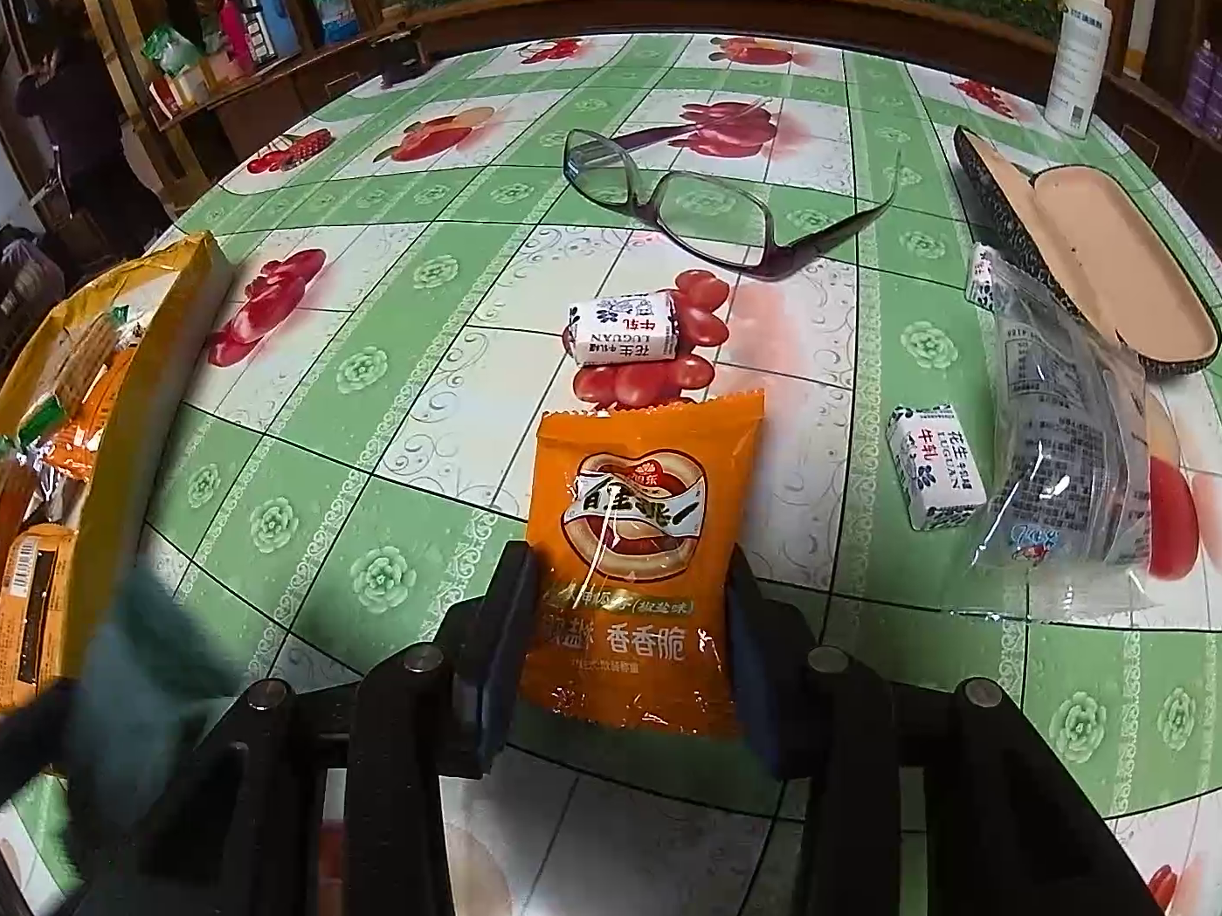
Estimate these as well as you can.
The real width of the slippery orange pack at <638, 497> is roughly 4.7 centimetres.
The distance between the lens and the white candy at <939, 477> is 12.4 centimetres.
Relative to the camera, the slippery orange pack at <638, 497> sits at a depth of 12.8 centimetres.
